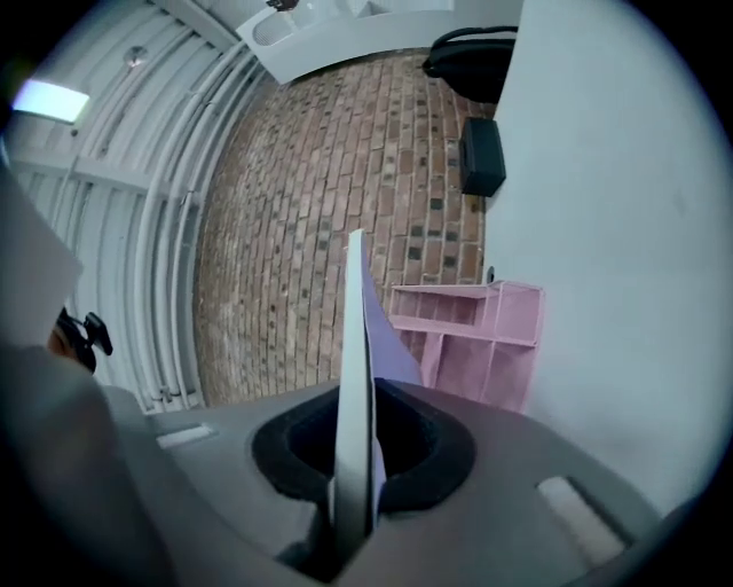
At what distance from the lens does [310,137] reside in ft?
2.20

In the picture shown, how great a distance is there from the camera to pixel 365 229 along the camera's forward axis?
0.61m

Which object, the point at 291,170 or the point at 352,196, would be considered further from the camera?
the point at 291,170

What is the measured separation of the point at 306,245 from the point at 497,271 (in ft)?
2.20

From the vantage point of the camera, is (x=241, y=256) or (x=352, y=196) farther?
(x=241, y=256)

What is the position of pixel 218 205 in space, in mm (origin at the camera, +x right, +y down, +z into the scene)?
(-1010, -599, 899)

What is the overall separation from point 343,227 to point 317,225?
0.12 m

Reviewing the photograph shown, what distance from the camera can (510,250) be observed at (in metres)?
0.32

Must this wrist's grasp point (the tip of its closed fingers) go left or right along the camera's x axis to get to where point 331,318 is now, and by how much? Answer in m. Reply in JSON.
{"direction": "left", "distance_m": 0.125}

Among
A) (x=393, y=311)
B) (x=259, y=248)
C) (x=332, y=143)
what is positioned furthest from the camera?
(x=259, y=248)

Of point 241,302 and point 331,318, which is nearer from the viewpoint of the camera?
point 331,318

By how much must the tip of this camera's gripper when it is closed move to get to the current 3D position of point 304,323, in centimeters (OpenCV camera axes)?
(-25.0, 7.3, 58.5)

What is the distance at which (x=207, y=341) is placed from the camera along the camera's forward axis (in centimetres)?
95.7

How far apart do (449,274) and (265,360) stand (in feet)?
2.97

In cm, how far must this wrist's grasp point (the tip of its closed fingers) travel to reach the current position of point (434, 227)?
56.0

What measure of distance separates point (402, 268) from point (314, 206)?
0.45 meters

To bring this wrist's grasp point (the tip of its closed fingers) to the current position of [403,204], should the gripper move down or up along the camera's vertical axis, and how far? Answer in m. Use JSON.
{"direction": "up", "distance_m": 0.364}

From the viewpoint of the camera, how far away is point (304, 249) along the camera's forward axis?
683 millimetres

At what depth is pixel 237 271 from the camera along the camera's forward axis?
0.82 m

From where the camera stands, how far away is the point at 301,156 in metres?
0.69

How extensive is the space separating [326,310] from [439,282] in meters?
0.42

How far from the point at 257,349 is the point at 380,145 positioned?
109.8cm

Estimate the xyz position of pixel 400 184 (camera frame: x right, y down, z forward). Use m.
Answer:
(0.123, -0.396, 0.562)

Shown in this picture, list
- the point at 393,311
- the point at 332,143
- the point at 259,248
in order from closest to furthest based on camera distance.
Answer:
the point at 393,311, the point at 332,143, the point at 259,248

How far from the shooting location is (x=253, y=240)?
2.544ft

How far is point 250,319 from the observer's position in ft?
2.60

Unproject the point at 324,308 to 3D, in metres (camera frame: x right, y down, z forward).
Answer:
(-0.160, 0.060, 0.662)
